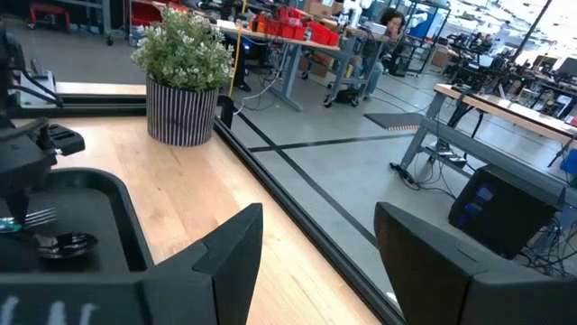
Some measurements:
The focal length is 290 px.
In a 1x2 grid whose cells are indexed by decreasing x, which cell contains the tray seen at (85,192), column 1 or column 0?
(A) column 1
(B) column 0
(A) column 1

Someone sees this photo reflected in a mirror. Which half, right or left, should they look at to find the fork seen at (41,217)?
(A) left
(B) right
(B) right

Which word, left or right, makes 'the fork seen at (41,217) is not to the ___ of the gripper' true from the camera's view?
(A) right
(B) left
(A) right

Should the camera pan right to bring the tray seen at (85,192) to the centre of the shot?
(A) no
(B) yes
(A) no

